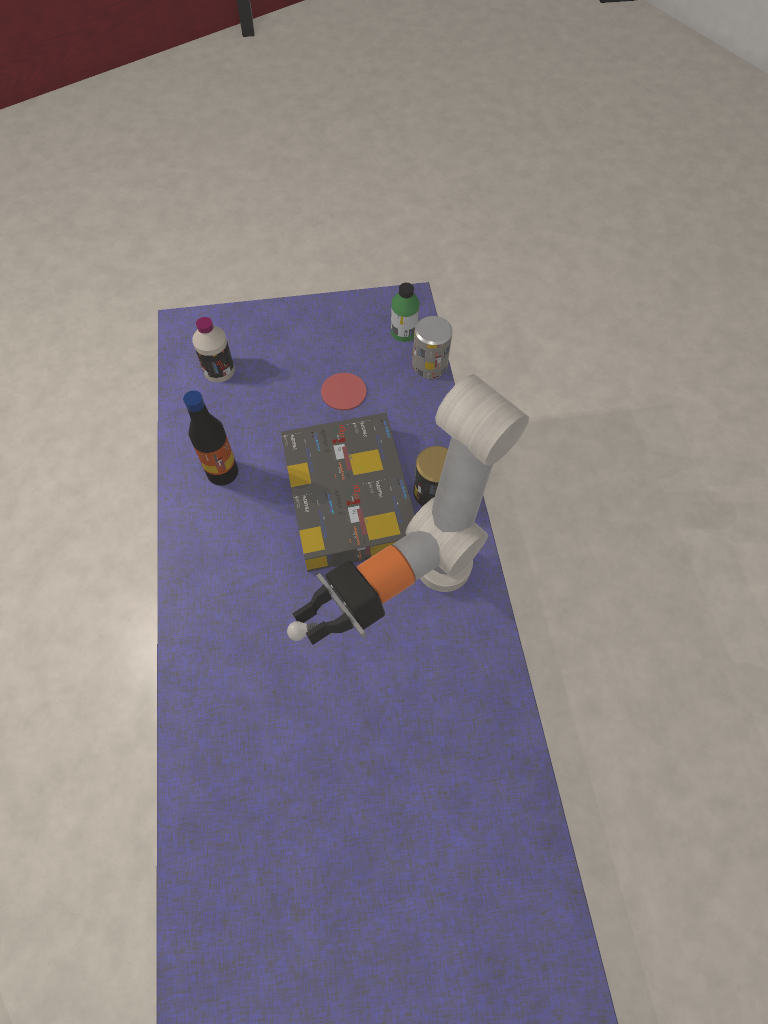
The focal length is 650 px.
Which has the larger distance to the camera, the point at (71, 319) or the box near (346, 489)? the point at (71, 319)
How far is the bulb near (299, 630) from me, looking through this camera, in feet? approximately 2.6 ft
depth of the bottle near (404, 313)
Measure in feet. approximately 4.4 ft
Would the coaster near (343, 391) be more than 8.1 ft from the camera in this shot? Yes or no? no
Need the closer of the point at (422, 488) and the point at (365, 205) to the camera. the point at (422, 488)
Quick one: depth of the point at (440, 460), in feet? approximately 3.7 ft
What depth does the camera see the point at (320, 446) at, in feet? approximately 4.0 ft
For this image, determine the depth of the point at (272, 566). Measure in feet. approximately 3.8 ft
